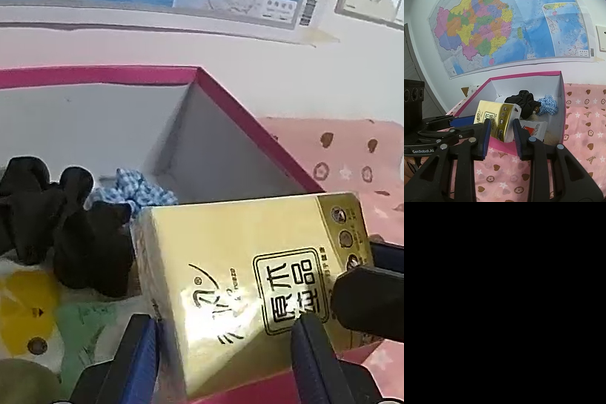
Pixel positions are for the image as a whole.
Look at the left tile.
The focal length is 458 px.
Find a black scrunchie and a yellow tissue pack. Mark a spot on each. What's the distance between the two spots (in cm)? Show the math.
Black scrunchie: pixel (54, 222), depth ≈ 24.2 cm
Yellow tissue pack: pixel (256, 282), depth ≈ 12.5 cm
Offset in the image plane ≈ 10.5 cm
Depth offset = 24.2 - 12.5 = 11.7 cm
Straight-line distance = √(offset in the image plane² + depth offset²) = √(10.5² + 11.7²) = 15.7 cm
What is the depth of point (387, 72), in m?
0.520
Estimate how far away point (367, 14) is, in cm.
44.3
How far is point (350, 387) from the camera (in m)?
0.087
